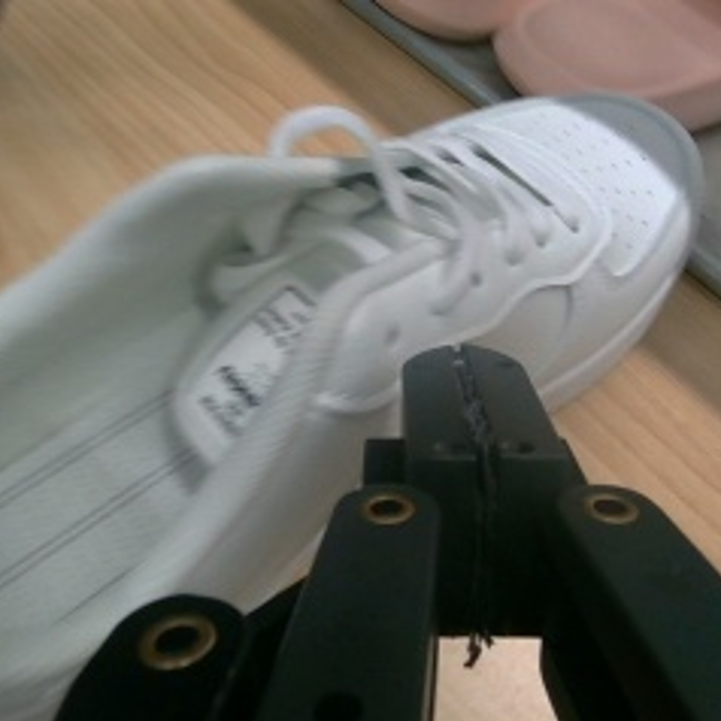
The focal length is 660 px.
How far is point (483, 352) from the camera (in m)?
0.13
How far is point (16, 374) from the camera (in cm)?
17.2
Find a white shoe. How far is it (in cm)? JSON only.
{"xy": [92, 461], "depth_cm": 18.2}
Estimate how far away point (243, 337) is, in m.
0.18
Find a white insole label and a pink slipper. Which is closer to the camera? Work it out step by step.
White insole label: pixel (231, 386), depth ~ 17.8 cm
Pink slipper: pixel (713, 56), depth ~ 28.6 cm
Comparison: 17.8 < 28.6
Answer: white insole label
